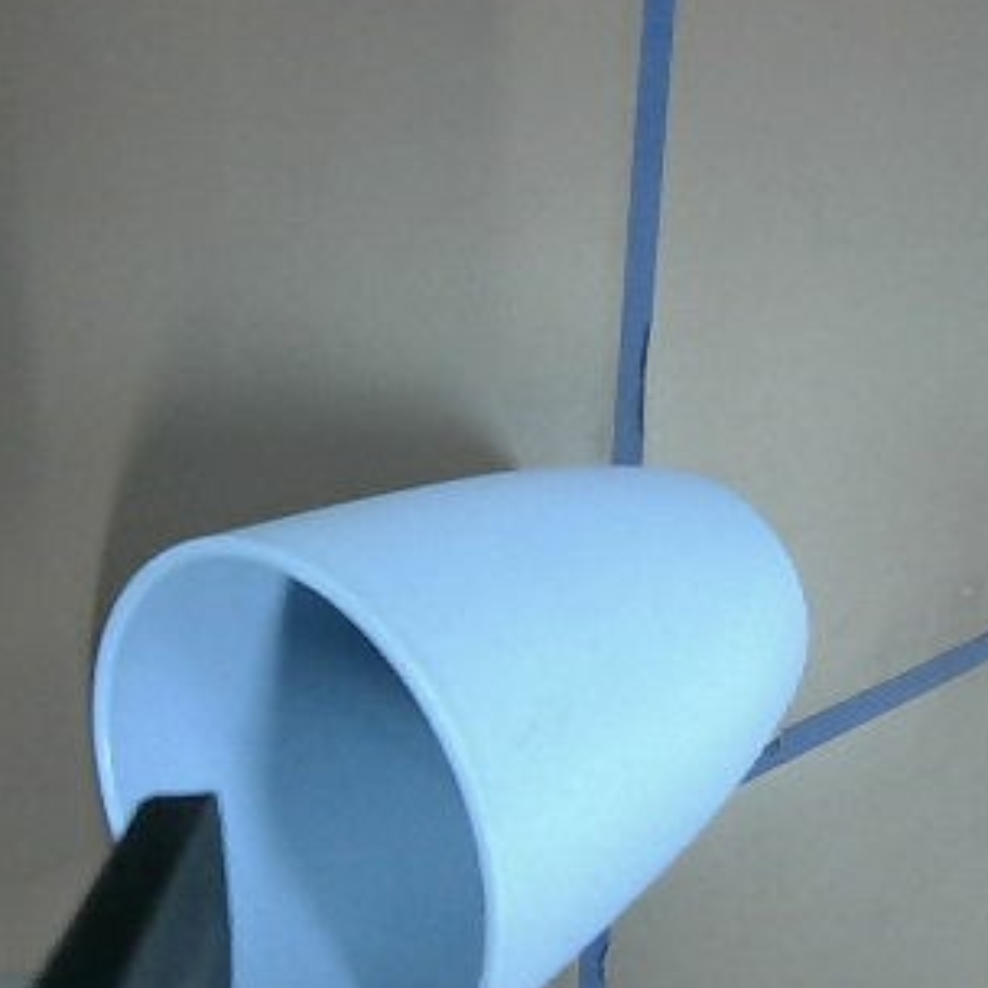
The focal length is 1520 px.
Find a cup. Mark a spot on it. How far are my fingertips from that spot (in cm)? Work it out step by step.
Where the fingertips would meet: at (678, 815), depth ≈ 15.9 cm
Cup: at (466, 703), depth ≈ 19.2 cm
Forward = object depth − fingertip depth = 19.2 − 15.9 = 3.3 cm
Right of the fingertips ≈ -2.4 cm
Down from the fingertips ≈ -0.6 cm
Total distance = √(forward² + right² + down²) = √(3.3² + (-2.4)² + (-0.6)²) = 4.1 cm
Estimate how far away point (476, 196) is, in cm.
27.4
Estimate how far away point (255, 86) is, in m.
0.234
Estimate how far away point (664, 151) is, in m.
0.310
